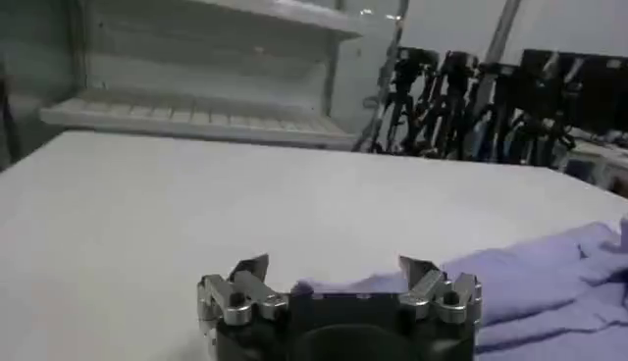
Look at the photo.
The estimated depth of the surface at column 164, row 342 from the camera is 221 mm.
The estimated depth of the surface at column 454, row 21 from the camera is 1723 mm.
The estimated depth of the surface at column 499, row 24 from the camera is 1815 mm.
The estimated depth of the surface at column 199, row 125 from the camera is 968 mm.
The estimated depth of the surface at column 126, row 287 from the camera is 260 mm.
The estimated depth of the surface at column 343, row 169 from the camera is 622 mm.
